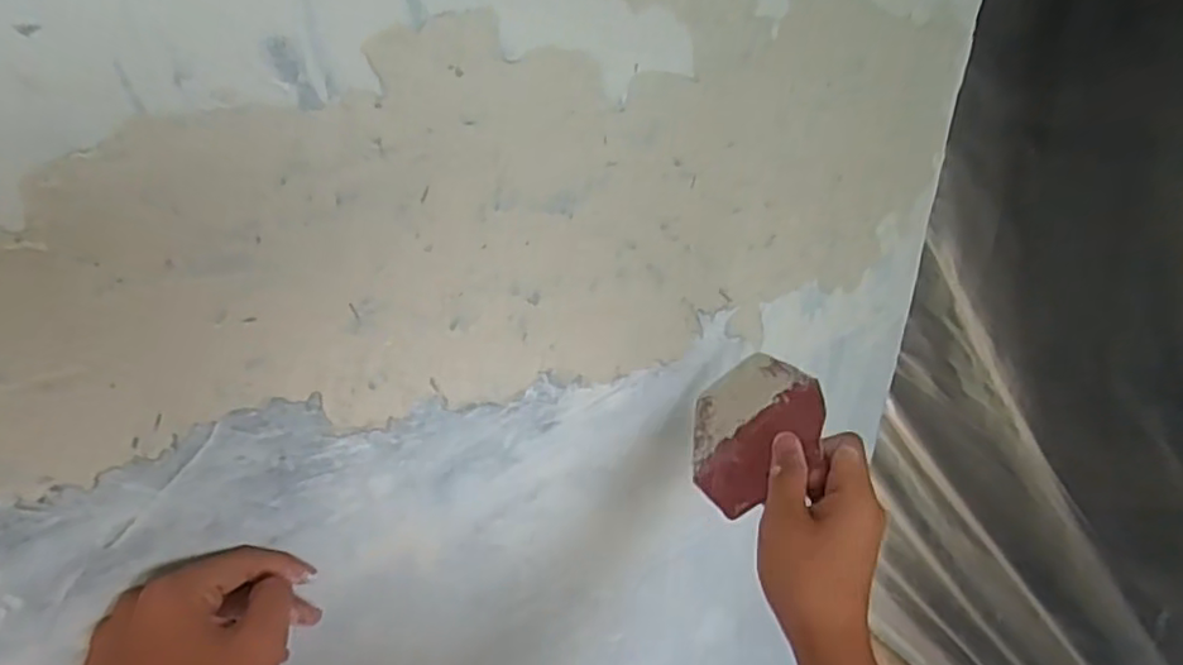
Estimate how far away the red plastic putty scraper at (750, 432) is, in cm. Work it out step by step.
Endpoints: (751, 355), (751, 510)
Physical span ≈ 9.9 cm
Apparent span = 510 - 355 = 155 px
Focal length ≈ 730 px
Depth = focal length × physical span / apparent span = 730 × 9.9 / 155 = 46.6 cm
